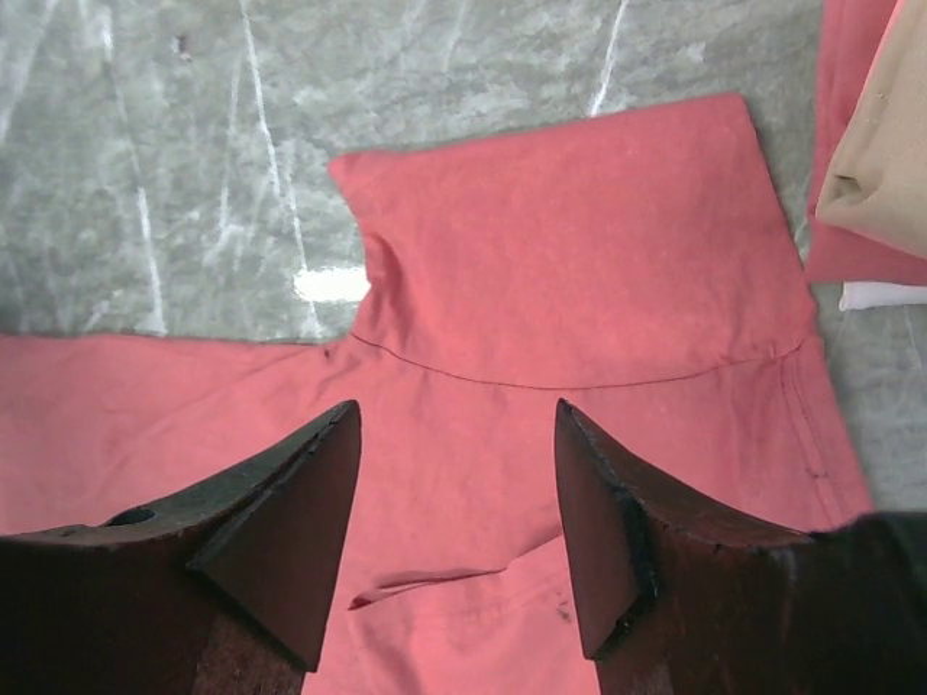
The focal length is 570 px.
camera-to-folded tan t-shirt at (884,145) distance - 14.3 cm
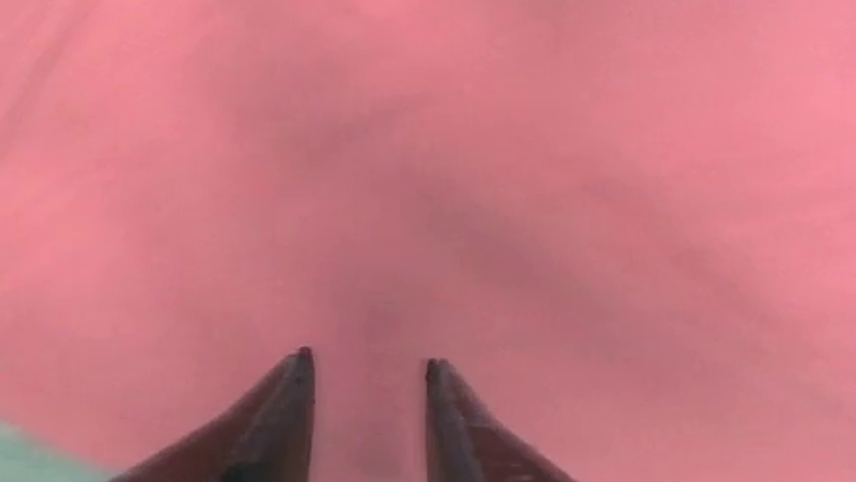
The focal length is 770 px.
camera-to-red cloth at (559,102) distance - 19.0 cm
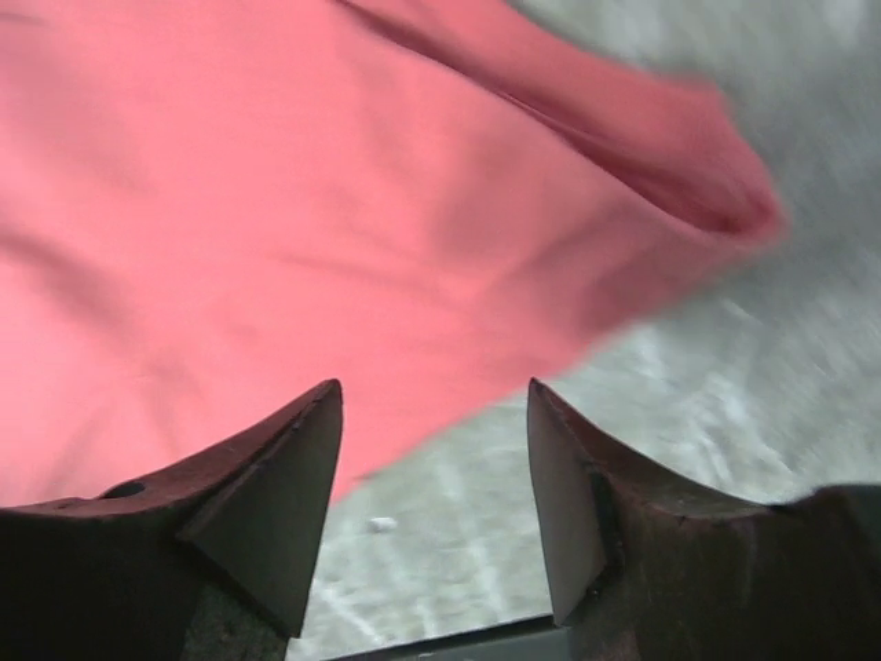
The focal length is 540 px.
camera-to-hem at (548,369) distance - 19.3 cm
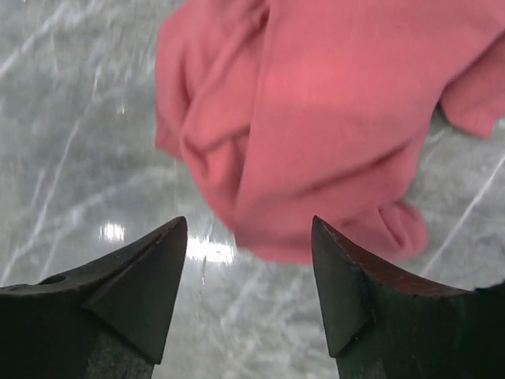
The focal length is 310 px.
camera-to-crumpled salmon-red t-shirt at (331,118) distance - 16.7 cm
